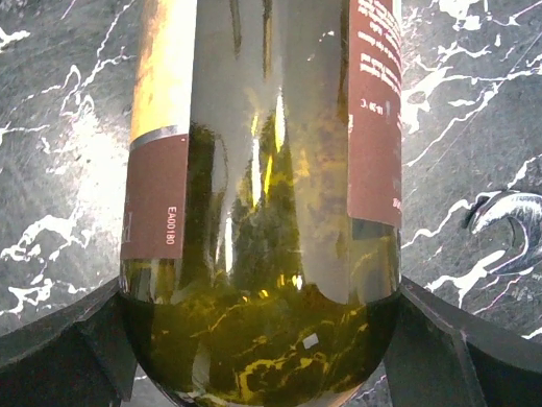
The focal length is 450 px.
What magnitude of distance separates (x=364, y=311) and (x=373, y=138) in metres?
0.04

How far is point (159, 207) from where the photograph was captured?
9.9 centimetres

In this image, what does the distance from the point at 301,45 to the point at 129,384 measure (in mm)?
97

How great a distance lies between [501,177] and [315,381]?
0.18 metres

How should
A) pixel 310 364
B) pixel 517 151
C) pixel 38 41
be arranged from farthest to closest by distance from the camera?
pixel 517 151, pixel 38 41, pixel 310 364

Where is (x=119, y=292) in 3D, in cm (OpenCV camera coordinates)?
(-3.8, 2.2, 11.2)

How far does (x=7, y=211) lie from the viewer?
7.96 inches

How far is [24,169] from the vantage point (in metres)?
0.20

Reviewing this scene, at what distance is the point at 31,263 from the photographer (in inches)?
8.19

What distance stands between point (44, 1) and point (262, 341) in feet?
0.57

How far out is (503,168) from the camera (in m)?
0.23

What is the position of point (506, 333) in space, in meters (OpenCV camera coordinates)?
(0.046, 0.026, 0.088)

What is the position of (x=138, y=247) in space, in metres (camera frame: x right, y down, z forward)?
(-0.030, 0.010, 0.101)

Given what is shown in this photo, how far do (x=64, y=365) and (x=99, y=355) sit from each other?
0.054 feet

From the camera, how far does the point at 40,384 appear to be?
7.4 cm

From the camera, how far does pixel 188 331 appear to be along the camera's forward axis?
9.2 cm

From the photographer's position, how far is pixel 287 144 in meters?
0.10

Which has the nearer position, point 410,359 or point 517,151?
point 410,359

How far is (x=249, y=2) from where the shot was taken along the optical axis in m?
0.10

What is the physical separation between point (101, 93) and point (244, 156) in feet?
0.42

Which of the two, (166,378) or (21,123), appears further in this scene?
(21,123)

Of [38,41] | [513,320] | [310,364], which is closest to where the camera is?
[310,364]
